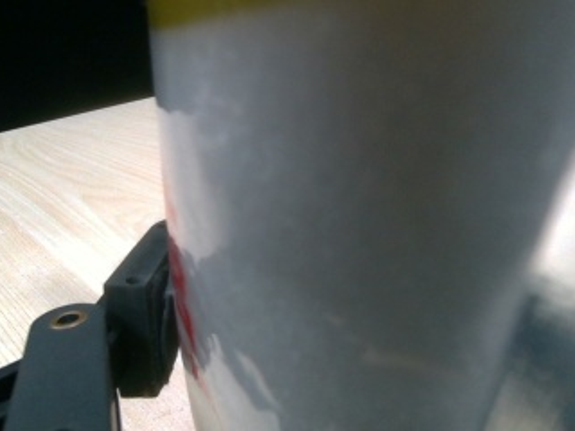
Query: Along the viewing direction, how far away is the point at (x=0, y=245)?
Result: around 25.5 cm
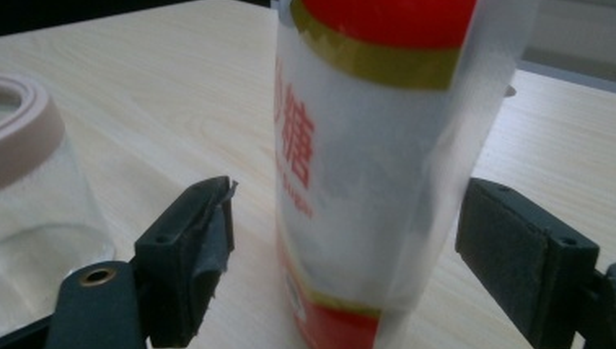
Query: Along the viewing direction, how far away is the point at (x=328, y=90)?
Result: around 7.4 cm
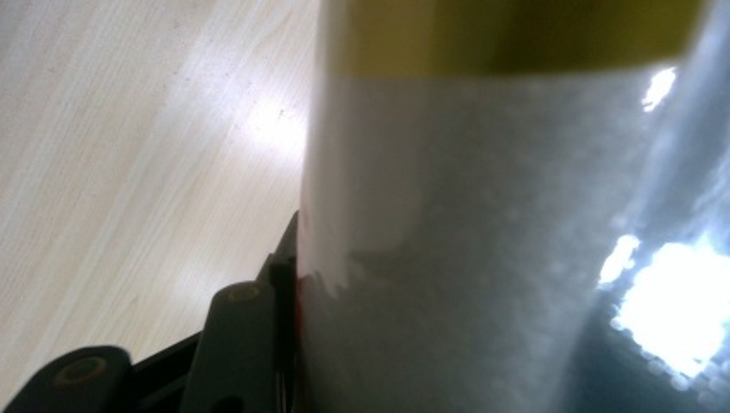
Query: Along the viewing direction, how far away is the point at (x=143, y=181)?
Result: around 21.6 cm
